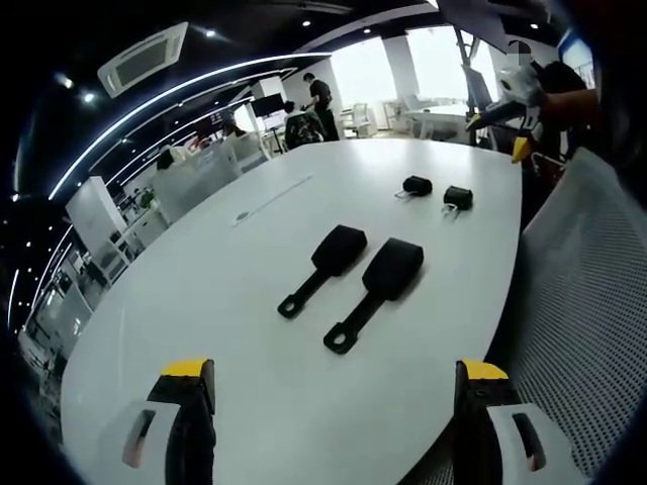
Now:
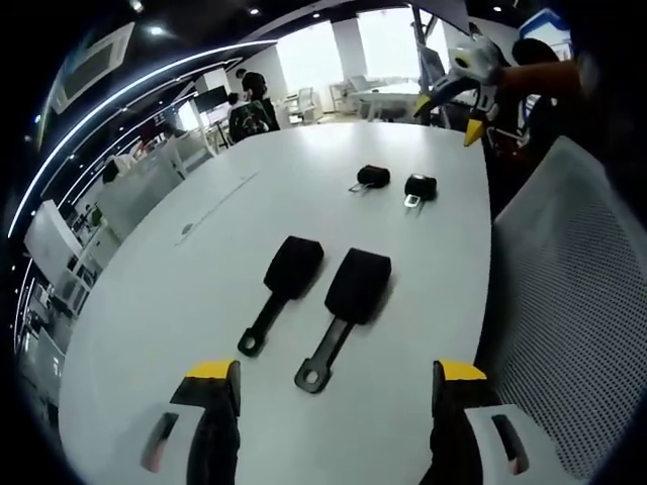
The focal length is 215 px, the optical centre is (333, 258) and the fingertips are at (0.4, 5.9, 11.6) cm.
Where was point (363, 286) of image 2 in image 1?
[397, 267]
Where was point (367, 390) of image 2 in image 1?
[389, 357]
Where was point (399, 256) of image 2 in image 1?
[432, 252]
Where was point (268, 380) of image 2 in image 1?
[300, 338]
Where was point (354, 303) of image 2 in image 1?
[387, 283]
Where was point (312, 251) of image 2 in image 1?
[357, 238]
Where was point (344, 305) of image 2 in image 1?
[378, 283]
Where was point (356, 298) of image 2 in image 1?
[389, 278]
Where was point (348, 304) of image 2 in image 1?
[381, 283]
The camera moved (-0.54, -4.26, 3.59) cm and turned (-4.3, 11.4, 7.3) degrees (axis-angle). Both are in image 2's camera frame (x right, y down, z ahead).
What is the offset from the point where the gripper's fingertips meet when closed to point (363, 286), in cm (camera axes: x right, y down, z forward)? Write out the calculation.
Match in image 1: (397, 267)
Lens distortion: small
Corrected for the turn = (397, 267) rotated by (4.3, -11.4, -7.3) degrees = (352, 246)
Shift in y = 246 - 286 = -40 px
Pixels from centre = 246 - 258 = -12 px
Depth = (focal length * move down - pixels from centre * move ahead) / shift = (215 * (-4.26) - (-12) * 3.59) / (-40) = (-915.9 - (-43.08)) / (-40) = -872.82 / (-40) = 21.8 cm
Right of the camera = (x - centre x) * depth / focal length = (363 - 333) * 21.8 / 215 = 3.0 cm
Down from the camera = (y - centre y) * depth / focal length = (286 - 258) * 21.8 / 215 = 2.8 cm
From the fingertips = (right, down, depth) - fingertips = (3.0, 2.8, 21.8) - (0.4, 5.9, 11.6) = (2.6, -3.1, 10.2) cm
Between the fingers? no
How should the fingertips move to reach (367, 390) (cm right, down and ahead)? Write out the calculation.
Match in image 1: (389, 357)
Lens distortion: too large to triangulate
Depth by eye: about 16.5 cm
Right of the camera: about 3.0 cm
Down from the camera: about 11.9 cm
From the fingertips = (right, down, depth) - fingertips = (3.0, 11.9, 16.5) - (0.4, 5.9, 11.6) = (2.6, 6.0, 4.9) cm
Between the fingers? no
